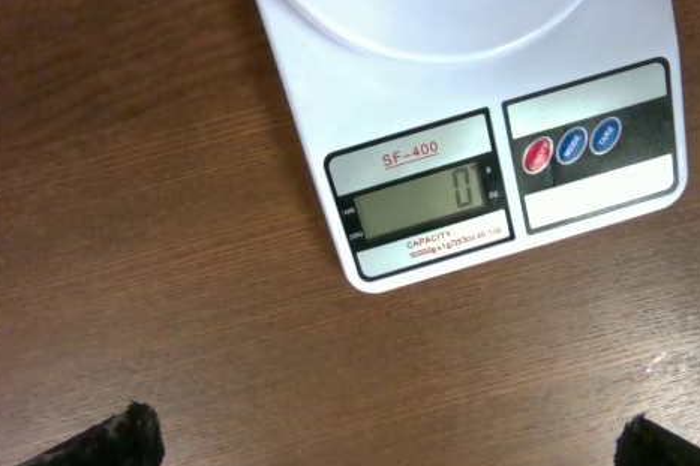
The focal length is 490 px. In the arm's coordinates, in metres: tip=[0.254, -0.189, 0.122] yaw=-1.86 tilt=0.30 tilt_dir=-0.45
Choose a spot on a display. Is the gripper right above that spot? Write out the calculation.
Display: pixel (438, 195)
Where the gripper would land: (381, 296)
Gap right in the picture: about 0.022 m
Gap up in the picture: about 0.047 m
Picture right, in the arm's axes = (cos(yaw), sin(yaw)) = (cos(-1.86), sin(-1.86)) = (-0.285, -0.958)
Picture up, in the arm's axes = (-sin(yaw), cos(yaw)) = (0.958, -0.285)
Move = gap right * picture right + gap up * picture up = 0.022 * (-0.285, -0.958) + 0.047 * (0.958, -0.285) = (0.039, -0.034) m
Goal = tip + move = (0.254, -0.189) + (0.039, -0.034) = (0.293, -0.223) m
Length of the move = sqrt(0.039^2 + (-0.034)^2) = 0.052 m
Lined up (within 0.02 m)? 0.052 >= 0.02, so no
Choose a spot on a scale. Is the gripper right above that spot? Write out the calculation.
Scale: pixel (489, 108)
Where the gripper would land: (381, 296)
Gap right in the picture: about 0.041 m
Gap up in the picture: about 0.081 m
Picture right, in the arm's axes = (cos(yaw), sin(yaw)) = (cos(-1.86), sin(-1.86)) = (-0.285, -0.958)
Picture up, in the arm's axes = (-sin(yaw), cos(yaw)) = (0.958, -0.285)
Move = gap right * picture right + gap up * picture up = 0.041 * (-0.285, -0.958) + 0.081 * (0.958, -0.285) = (0.066, -0.062) m
Goal = tip + move = (0.254, -0.189) + (0.066, -0.062) = (0.320, -0.251) m
Length of the move = sqrt(0.066^2 + (-0.062)^2) = 0.091 m
Lined up (within 0.02 m)? 0.091 >= 0.02, so no
